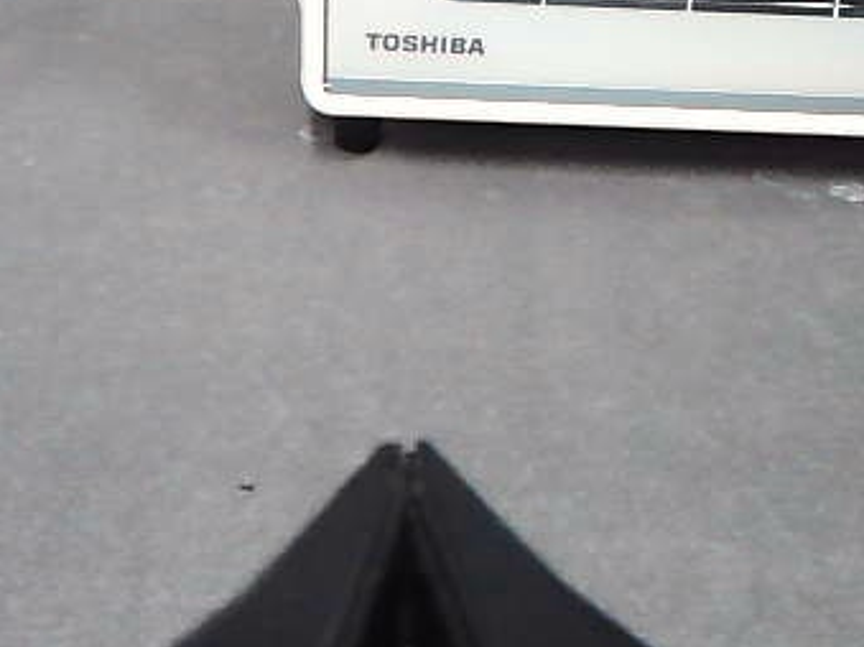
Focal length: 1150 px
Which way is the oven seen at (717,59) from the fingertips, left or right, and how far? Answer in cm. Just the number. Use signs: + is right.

10.9

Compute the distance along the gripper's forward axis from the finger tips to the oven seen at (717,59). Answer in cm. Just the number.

30.1

